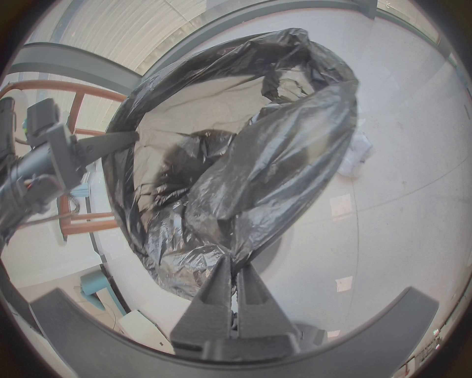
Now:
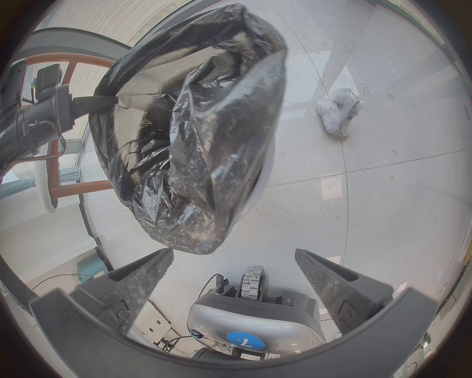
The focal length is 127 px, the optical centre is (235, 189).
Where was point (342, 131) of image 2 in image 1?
[353, 173]
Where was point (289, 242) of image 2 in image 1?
[300, 278]
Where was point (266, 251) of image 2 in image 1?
[277, 287]
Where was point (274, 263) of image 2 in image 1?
[284, 298]
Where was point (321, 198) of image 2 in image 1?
[332, 238]
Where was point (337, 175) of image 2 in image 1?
[348, 215]
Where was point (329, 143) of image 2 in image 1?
[341, 184]
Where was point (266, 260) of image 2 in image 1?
[277, 295]
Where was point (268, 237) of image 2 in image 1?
[279, 274]
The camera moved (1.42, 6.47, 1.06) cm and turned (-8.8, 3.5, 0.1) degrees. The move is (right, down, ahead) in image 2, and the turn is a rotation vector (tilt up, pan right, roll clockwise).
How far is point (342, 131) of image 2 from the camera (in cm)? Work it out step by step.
Same point in image 1: (353, 173)
Lens distortion: too large to triangulate
Estimated depth ≈ 24.0 cm
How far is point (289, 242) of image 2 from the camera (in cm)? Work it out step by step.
Same point in image 1: (300, 278)
Lens distortion: too large to triangulate
Estimated depth ≈ 36.9 cm
